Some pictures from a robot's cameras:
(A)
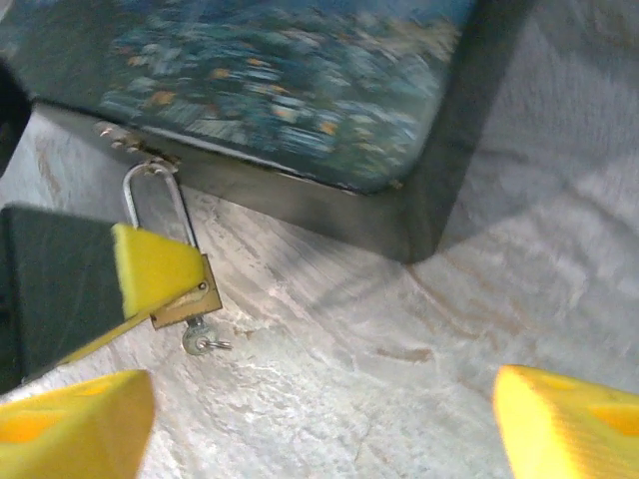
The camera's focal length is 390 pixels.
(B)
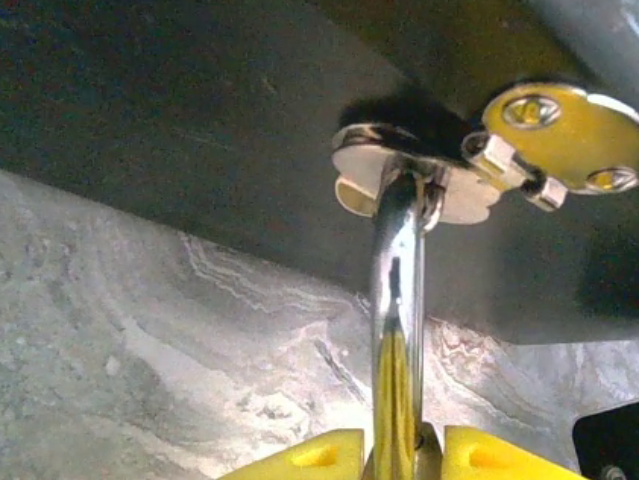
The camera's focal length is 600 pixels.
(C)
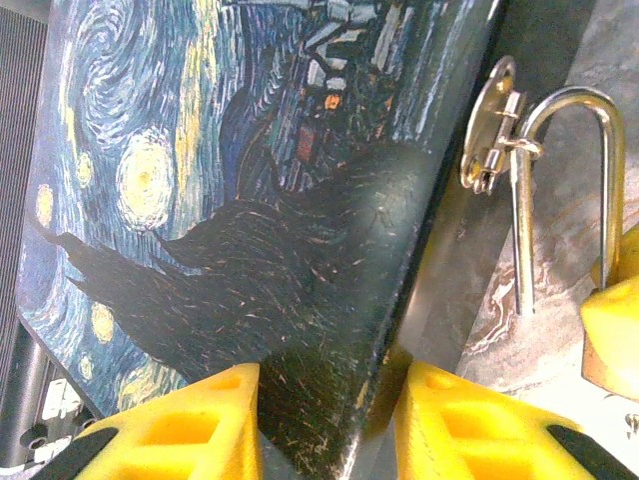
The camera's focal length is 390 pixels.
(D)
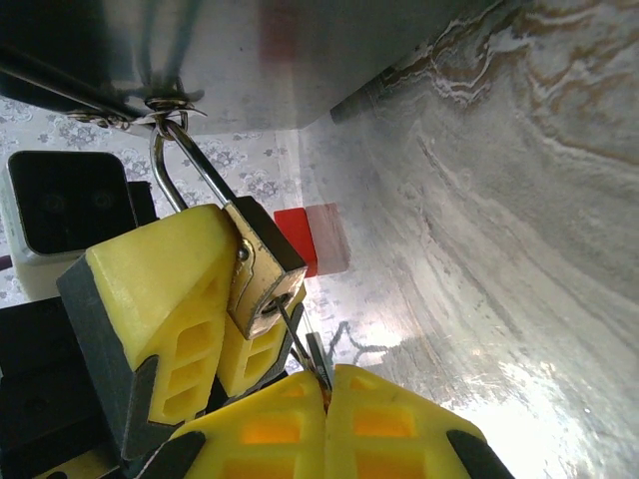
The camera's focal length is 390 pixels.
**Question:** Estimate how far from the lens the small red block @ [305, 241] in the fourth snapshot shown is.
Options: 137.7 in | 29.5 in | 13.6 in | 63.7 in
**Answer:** 13.6 in

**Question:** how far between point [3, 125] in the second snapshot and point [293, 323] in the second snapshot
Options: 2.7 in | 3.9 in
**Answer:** 2.7 in

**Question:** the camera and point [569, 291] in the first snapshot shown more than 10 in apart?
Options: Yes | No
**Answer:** No

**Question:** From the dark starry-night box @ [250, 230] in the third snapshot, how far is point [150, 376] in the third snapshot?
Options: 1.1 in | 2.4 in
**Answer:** 2.4 in

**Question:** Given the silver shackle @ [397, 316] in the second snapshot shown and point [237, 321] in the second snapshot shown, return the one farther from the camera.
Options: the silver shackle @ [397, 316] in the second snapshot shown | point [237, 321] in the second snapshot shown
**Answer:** point [237, 321] in the second snapshot shown

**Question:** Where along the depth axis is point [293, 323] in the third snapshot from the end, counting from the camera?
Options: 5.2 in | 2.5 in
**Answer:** 5.2 in

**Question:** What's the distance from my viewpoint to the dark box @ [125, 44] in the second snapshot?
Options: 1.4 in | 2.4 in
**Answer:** 2.4 in

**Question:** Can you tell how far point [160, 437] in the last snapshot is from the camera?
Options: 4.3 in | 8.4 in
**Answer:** 4.3 in

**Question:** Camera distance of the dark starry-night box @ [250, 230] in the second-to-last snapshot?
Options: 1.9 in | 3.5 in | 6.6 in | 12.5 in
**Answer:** 3.5 in

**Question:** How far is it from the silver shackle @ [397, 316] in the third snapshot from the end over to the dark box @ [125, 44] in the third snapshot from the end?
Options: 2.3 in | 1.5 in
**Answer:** 1.5 in

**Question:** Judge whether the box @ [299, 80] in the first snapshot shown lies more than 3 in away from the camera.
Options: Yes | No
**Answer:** Yes

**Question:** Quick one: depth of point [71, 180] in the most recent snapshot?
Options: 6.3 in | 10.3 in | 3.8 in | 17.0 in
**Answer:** 6.3 in

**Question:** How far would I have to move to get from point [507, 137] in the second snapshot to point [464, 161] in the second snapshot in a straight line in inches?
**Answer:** 0.3 in.

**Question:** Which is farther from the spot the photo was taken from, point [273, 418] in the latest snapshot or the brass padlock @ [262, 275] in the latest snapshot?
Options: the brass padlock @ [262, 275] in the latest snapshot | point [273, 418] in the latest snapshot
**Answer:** the brass padlock @ [262, 275] in the latest snapshot

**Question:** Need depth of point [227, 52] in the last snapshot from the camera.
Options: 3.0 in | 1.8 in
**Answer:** 3.0 in

